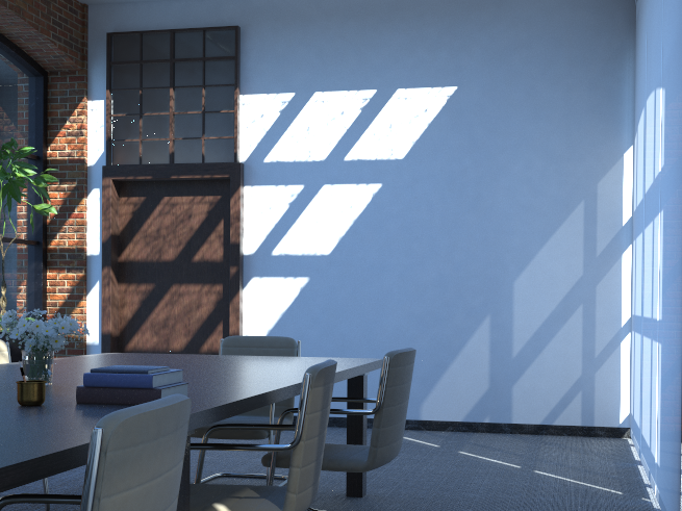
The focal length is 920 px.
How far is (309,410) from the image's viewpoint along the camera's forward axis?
3.25 meters

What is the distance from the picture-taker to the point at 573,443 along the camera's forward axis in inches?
293

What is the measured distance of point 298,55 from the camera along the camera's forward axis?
8.67m

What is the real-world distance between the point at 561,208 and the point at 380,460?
14.1 ft

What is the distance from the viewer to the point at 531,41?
8.15 m

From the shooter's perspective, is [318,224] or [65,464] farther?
[318,224]

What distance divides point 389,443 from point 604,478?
223cm

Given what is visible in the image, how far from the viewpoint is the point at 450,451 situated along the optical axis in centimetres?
705

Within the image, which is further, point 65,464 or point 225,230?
point 225,230

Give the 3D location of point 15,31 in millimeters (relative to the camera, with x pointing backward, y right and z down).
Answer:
(-8479, -2885, -1976)

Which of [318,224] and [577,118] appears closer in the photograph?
[577,118]

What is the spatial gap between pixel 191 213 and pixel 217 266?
0.57 metres

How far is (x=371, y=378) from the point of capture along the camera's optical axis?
8343 mm

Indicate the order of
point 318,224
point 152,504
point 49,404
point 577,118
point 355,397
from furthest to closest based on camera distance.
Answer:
point 318,224 > point 577,118 > point 355,397 > point 49,404 > point 152,504

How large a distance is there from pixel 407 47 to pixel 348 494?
14.8ft

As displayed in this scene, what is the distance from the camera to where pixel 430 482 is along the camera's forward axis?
5810mm

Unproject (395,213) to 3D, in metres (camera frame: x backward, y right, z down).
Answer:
(-8.37, 0.49, -0.37)

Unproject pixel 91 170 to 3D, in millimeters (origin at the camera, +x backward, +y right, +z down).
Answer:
(-9142, -2418, -820)

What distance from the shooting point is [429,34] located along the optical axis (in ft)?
27.5

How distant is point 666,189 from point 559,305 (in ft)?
10.4

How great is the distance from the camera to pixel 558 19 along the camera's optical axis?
8.09 meters

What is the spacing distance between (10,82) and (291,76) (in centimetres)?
259

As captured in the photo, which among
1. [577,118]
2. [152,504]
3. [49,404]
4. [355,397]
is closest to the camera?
[152,504]
